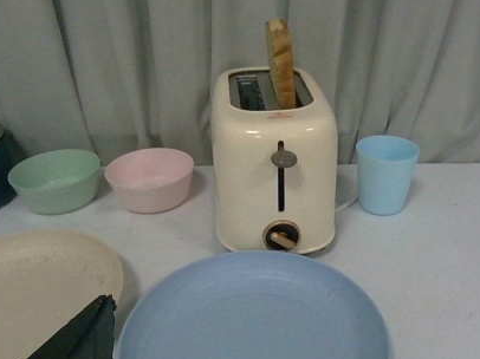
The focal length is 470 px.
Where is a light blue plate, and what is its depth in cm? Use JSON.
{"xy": [255, 351], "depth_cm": 41.0}
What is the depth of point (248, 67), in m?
0.63
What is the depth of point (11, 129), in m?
0.68
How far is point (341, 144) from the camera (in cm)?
68.9
